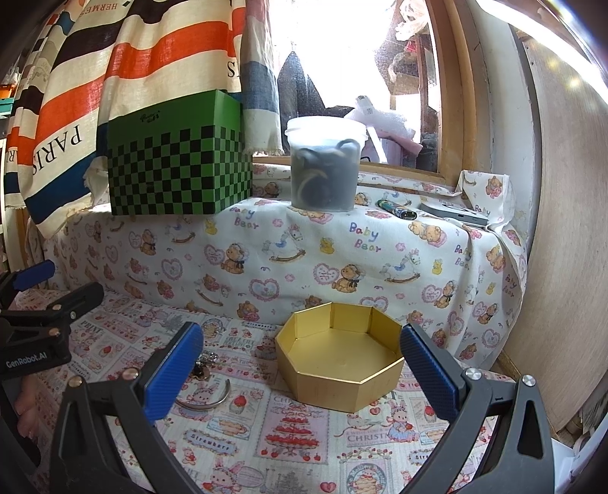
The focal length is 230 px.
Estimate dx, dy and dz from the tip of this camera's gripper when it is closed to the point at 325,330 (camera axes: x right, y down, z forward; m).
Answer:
(0.026, 0.054, 0.144)

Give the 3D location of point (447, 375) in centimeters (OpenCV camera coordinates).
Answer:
(5.1, 4.2, 6.2)

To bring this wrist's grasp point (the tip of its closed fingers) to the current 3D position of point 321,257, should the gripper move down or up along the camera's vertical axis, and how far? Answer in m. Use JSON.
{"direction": "up", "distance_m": 0.035}

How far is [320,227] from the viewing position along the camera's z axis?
0.777 ft

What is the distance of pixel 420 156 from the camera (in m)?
0.398

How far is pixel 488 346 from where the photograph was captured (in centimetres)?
25.7

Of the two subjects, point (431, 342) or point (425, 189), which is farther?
point (425, 189)

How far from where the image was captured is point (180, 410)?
146 millimetres

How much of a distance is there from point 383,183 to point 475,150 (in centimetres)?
19.0

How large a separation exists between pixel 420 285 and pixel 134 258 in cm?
38.6

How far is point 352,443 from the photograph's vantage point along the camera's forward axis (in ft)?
0.435

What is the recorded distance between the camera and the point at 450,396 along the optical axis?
5.5 centimetres

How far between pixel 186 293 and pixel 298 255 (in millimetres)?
168

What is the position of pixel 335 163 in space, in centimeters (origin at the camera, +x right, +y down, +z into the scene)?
(3.5, -9.8, 23.1)

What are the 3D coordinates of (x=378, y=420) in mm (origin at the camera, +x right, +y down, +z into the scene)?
(62, 134, 149)

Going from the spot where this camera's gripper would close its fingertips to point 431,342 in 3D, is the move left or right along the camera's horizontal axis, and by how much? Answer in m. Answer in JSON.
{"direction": "right", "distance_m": 0.053}

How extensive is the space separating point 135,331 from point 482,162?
582mm

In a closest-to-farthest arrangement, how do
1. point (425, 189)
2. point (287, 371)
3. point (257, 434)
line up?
1. point (257, 434)
2. point (287, 371)
3. point (425, 189)

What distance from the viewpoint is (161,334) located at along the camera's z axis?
23.7cm

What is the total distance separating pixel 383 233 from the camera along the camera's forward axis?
0.228 metres

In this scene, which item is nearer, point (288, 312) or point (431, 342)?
point (431, 342)

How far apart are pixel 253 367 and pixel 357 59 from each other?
103.8 cm

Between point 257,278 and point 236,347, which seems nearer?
point 236,347

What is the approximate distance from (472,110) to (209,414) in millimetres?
552

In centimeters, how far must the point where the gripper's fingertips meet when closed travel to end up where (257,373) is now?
12.0

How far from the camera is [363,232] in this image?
0.757ft

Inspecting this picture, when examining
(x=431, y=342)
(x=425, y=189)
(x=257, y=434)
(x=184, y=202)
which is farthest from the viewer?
(x=425, y=189)
